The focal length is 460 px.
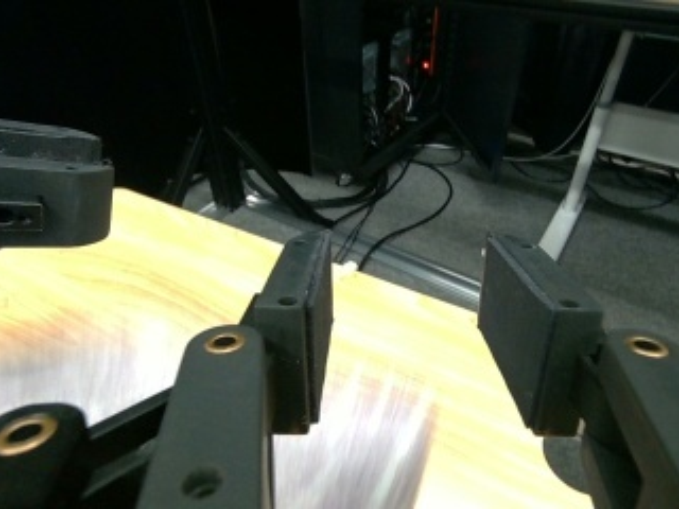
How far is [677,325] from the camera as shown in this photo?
43.85 inches

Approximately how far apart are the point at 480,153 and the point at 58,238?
1.532 metres

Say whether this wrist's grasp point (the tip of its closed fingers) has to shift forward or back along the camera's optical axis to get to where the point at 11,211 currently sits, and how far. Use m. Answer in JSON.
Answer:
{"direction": "forward", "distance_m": 0.020}

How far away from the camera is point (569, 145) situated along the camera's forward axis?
167.3 cm

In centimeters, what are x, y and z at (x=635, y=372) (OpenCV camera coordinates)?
(4.0, 1.6, 6.0)

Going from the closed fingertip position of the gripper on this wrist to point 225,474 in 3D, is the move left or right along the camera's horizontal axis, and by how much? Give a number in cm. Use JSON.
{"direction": "left", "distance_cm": 2.8}

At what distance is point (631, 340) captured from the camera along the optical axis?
67 mm

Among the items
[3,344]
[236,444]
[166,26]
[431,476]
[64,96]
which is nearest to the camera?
[236,444]

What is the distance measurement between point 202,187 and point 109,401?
4.771 ft

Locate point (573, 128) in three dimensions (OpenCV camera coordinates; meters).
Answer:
(0.875, -0.472, 1.659)

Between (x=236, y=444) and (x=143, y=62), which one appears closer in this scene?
(x=236, y=444)

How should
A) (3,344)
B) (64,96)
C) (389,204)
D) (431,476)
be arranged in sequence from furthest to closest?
(389,204) > (64,96) > (3,344) > (431,476)

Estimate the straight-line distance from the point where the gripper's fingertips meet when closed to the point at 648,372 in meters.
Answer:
0.059

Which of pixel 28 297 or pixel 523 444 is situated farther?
pixel 28 297

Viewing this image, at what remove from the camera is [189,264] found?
45.3cm

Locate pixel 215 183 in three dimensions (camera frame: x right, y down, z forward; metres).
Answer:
(-0.402, -0.232, 1.535)

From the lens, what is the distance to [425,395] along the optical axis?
0.324m

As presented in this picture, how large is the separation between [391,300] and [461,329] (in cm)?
6.5

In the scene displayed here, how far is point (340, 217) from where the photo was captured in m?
1.543

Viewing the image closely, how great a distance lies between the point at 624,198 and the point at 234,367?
5.946 ft

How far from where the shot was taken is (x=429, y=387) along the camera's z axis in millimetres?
328

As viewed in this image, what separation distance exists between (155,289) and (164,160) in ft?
3.491

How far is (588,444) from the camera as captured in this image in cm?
7.0

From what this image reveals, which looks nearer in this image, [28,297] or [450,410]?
[450,410]

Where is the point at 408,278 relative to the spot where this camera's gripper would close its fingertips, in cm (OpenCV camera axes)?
(18.0, 6.2, 118.5)

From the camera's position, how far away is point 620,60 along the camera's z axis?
3.784 feet

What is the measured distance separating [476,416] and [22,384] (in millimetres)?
333
